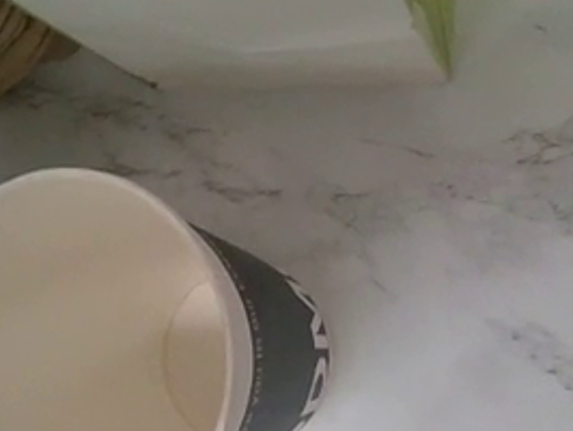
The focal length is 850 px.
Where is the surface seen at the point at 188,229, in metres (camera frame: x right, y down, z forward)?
(-0.021, 0.003, 0.185)

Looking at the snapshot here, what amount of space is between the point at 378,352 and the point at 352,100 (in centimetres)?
8.6

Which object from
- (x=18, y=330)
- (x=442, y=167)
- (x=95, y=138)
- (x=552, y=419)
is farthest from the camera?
(x=95, y=138)

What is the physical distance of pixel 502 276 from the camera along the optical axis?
0.265 metres

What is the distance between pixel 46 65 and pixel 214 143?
8.0 centimetres

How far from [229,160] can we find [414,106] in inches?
2.69

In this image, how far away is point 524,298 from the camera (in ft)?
0.857

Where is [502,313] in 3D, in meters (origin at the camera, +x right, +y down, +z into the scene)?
(0.069, 0.031, 0.263)

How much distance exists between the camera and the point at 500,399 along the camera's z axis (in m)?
0.259

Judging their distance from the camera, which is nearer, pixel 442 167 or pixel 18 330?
pixel 18 330

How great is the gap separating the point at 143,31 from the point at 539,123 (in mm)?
124

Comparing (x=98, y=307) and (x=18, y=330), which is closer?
(x=18, y=330)

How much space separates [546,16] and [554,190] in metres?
0.056

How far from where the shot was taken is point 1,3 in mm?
267

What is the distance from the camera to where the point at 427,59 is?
25.7 centimetres

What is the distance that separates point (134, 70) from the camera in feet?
0.973

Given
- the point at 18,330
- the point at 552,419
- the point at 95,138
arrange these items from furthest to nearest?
the point at 95,138 > the point at 552,419 > the point at 18,330

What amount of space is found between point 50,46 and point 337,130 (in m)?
0.110

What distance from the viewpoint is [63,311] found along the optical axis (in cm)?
24.4

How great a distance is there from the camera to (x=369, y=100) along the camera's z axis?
290 mm

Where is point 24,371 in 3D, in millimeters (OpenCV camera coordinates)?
(-71, 43, 232)

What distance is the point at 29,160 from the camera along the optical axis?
1.107ft
